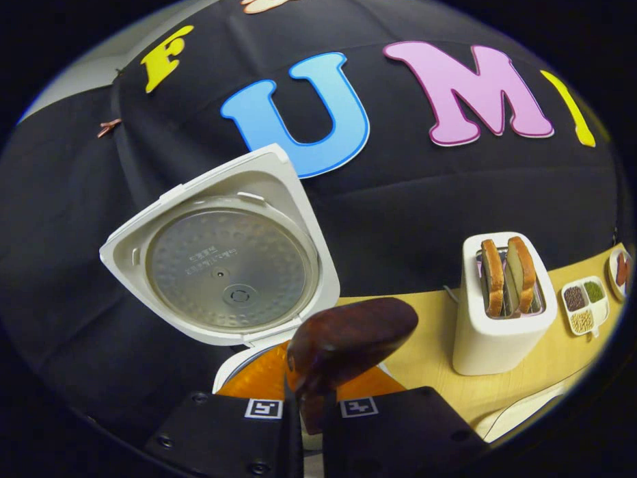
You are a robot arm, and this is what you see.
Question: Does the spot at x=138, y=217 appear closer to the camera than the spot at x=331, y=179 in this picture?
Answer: yes

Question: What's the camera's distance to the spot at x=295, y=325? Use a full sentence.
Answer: Looking through the camera, the spot at x=295, y=325 is about 10.5 inches away.

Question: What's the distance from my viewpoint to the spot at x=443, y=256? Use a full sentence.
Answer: The depth of the spot at x=443, y=256 is 18.8 inches.

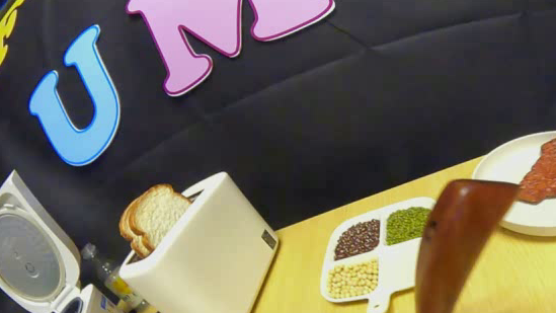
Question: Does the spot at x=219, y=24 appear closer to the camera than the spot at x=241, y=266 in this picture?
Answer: no

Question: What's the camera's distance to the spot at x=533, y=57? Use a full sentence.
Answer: Looking through the camera, the spot at x=533, y=57 is about 17.5 inches away.

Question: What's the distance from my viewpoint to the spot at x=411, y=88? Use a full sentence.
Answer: The depth of the spot at x=411, y=88 is 20.8 inches.

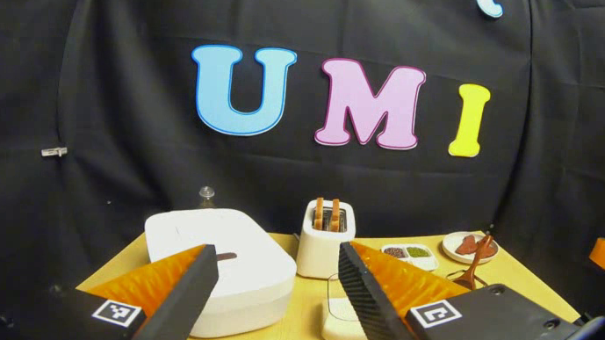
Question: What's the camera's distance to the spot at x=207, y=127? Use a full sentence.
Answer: Looking through the camera, the spot at x=207, y=127 is about 32.2 inches away.

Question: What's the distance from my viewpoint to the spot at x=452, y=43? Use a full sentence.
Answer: The depth of the spot at x=452, y=43 is 29.8 inches.

